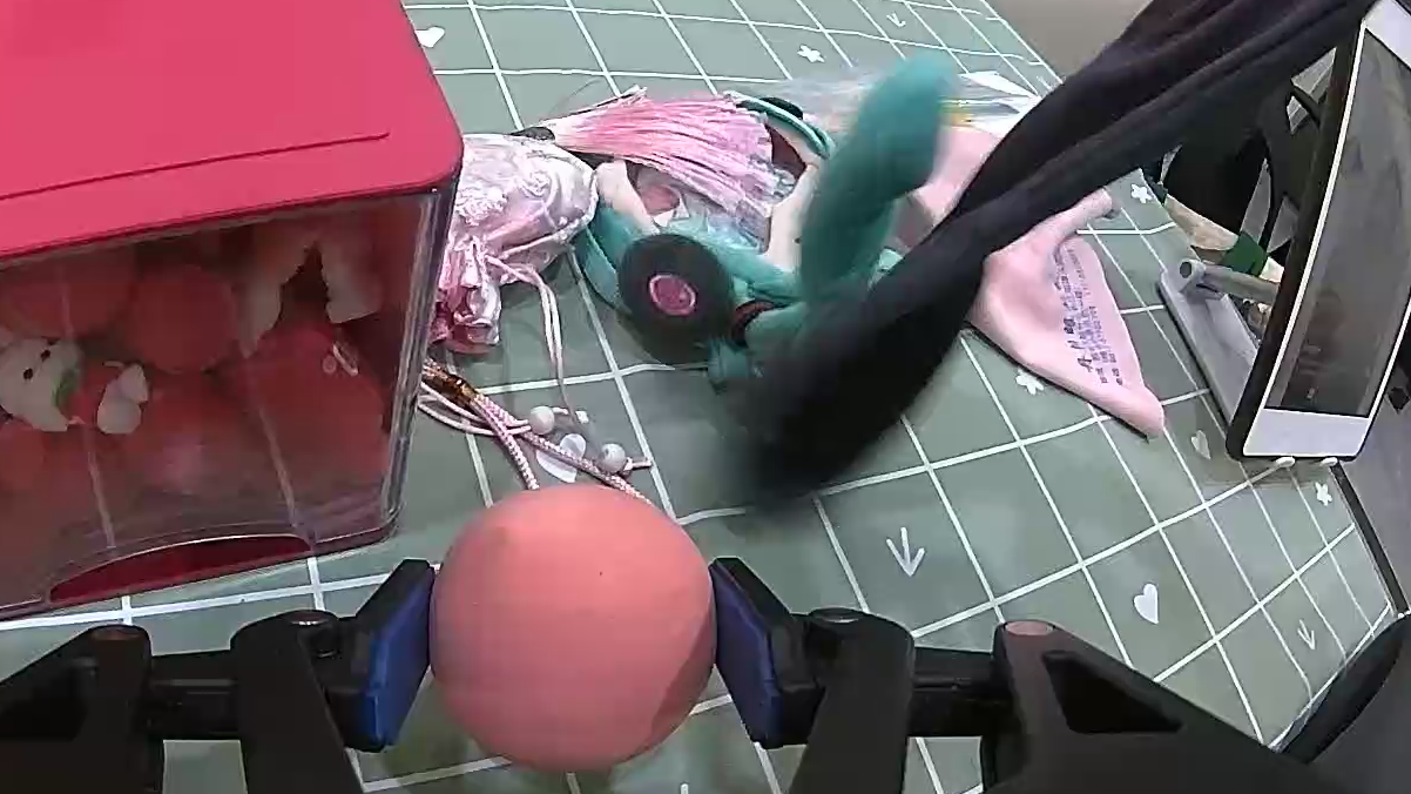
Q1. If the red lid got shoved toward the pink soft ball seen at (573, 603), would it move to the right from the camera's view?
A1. yes

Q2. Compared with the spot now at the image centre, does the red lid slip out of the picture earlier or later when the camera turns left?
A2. later

